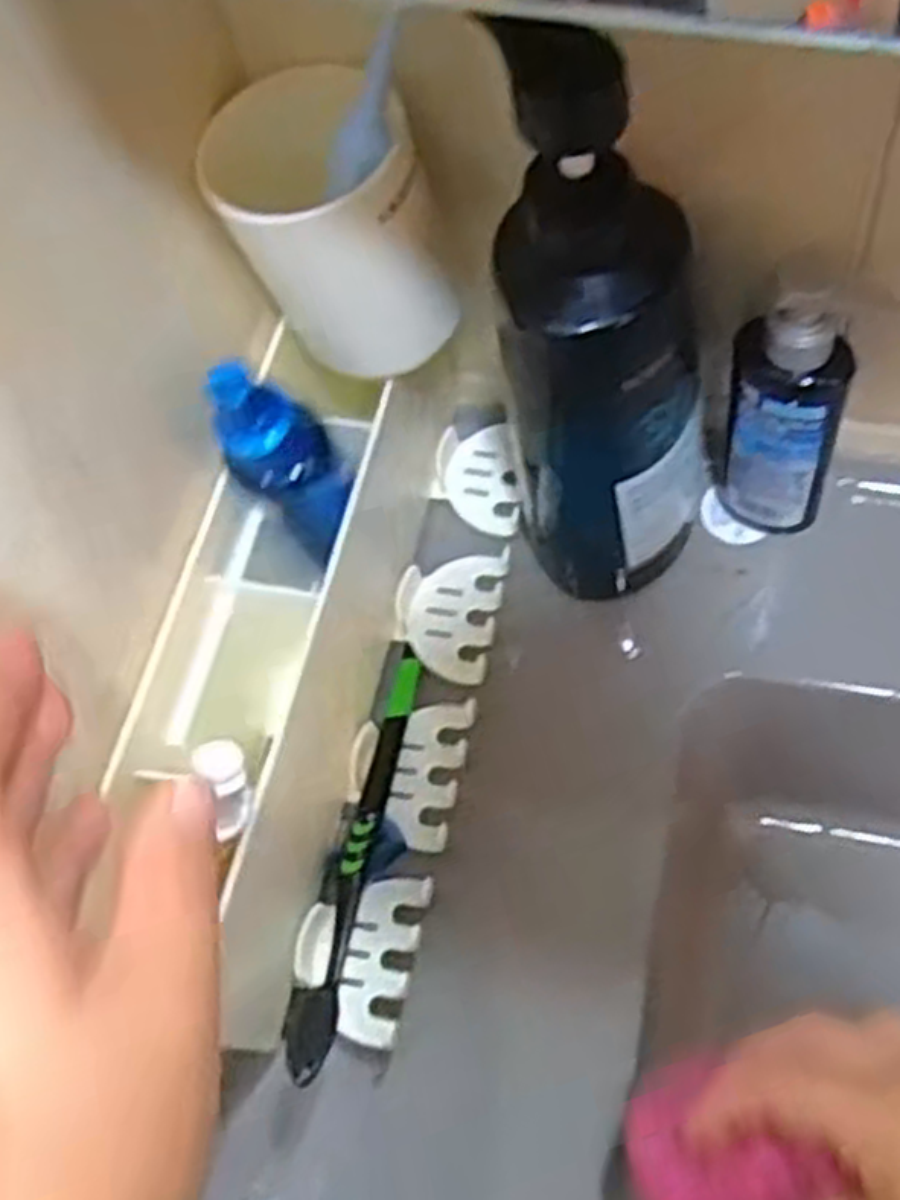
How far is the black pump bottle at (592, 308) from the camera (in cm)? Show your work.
Edge pixels: (570, 25), (615, 598)
Physical size parallel to the image plane: about 19.9 cm
Apparent size = sqrt((615 - 570)^2 + (598 - 25)^2) = 575 px
Focal length: about 1170 px
Depth = focal length * physical size / apparent size = 1170 * 19.9 / 575 = 40.5 cm
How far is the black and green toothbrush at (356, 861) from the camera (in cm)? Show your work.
Edge pixels: (405, 647), (297, 1086)
Physical size parallel to the image plane: about 17.3 cm
Apparent size = sqrt((405 - 297)^2 + (1086 - 647)^2) = 452 px
Depth = focal length * physical size / apparent size = 1170 * 17.3 / 452 = 44.8 cm
